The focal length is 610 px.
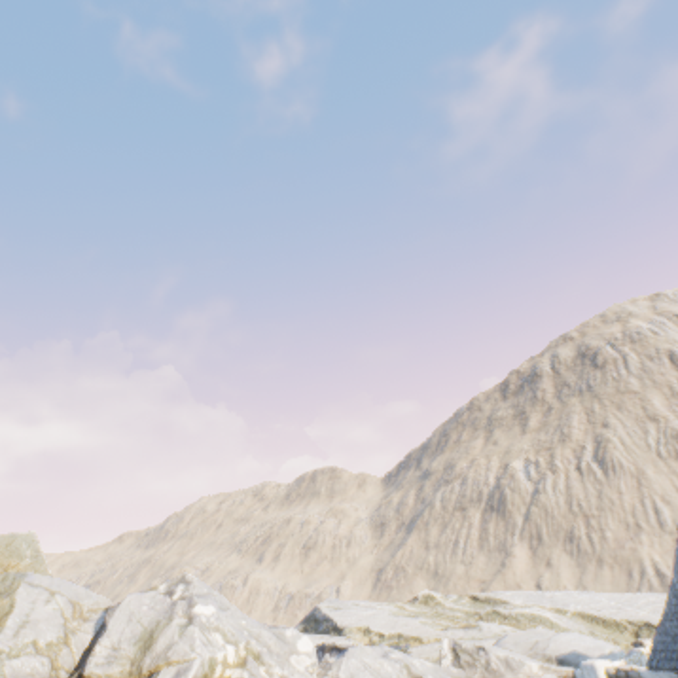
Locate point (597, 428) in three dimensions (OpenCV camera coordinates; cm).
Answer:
(3283, 1175, 8298)

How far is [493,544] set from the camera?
7428 centimetres

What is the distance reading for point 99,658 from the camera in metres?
17.1

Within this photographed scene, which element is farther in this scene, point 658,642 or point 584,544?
point 584,544

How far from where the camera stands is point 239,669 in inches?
678

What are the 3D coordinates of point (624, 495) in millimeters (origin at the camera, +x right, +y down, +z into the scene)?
(30294, 17019, 69747)

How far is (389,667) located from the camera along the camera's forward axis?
1984 cm

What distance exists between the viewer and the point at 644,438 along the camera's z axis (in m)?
76.7

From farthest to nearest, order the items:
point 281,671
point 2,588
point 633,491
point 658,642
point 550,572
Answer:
point 633,491 → point 550,572 → point 2,588 → point 281,671 → point 658,642

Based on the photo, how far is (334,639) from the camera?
2841 cm

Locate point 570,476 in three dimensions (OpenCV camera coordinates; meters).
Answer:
(27.25, 16.60, 76.64)

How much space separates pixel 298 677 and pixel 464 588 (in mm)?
56348

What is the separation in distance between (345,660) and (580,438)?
233ft

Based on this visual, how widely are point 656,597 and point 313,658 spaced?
21517 mm

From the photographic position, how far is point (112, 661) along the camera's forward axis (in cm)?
1701

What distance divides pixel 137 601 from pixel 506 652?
43.3 feet

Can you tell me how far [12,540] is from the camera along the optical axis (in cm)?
2476

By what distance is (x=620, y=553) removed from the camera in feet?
205

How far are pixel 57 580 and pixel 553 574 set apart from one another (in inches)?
2214

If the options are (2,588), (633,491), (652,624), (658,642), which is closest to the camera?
(658,642)

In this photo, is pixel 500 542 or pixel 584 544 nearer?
pixel 584 544

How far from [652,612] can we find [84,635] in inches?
1014

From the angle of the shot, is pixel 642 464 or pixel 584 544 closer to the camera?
pixel 584 544
